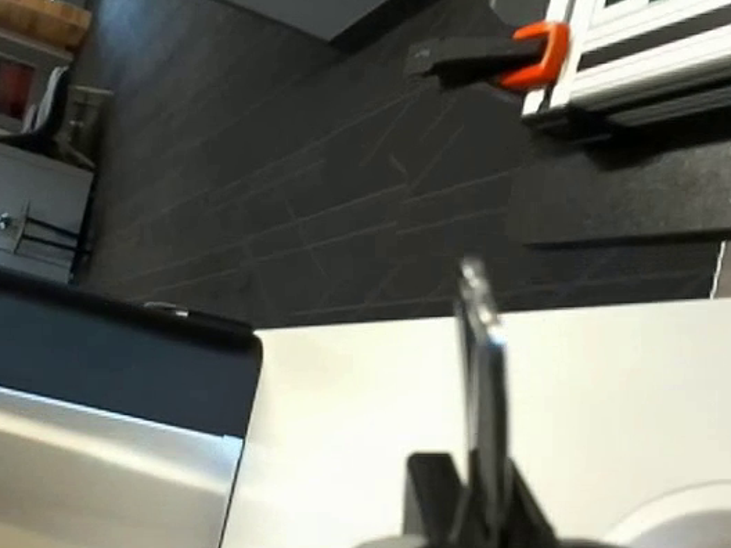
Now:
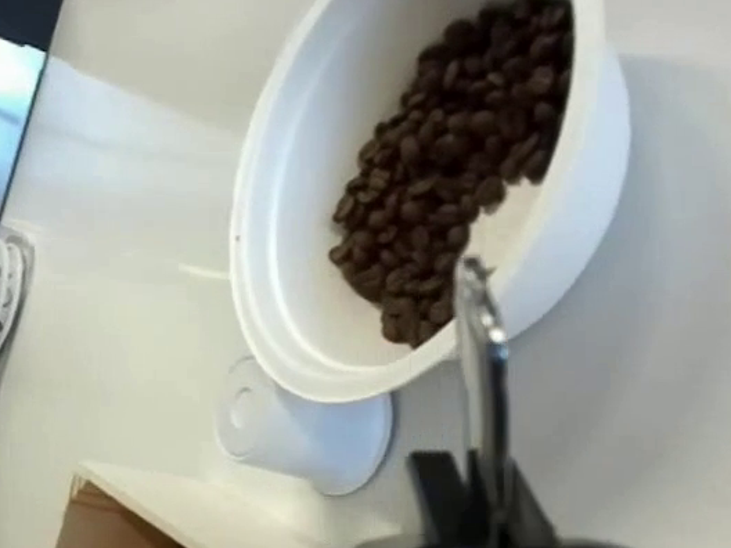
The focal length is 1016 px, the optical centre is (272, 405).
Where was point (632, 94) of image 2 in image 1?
out of view
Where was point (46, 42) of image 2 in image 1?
[243, 429]
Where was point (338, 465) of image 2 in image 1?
out of view
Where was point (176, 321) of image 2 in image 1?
out of view
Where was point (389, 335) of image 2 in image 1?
out of view
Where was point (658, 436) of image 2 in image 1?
out of view
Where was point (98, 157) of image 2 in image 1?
out of view
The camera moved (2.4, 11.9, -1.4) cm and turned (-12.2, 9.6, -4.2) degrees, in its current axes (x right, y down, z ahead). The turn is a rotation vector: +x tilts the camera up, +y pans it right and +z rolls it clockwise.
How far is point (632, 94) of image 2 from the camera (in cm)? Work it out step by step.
Match in image 1: out of view, so can't triangulate
Estimated depth ~ 29.4 cm
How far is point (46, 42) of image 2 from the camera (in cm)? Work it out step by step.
Match in image 1: (243, 429)
Lens distortion: small
Without the rotation = (243, 429) rotated by (12.2, -9.6, 4.2) degrees = (74, 200)
Disparity in y = 200 - 42 = 158 px
Pixels from centre = 200 - 405 = -205 px
Depth = (focal length * move down - pixels from centre * move ahead) / disparity = (1016 * 11.9 - (-205) * (-1.4)) / 158 = (12090.4 - 287) / 158 = 11803.4 / 158 = 74.7 cm
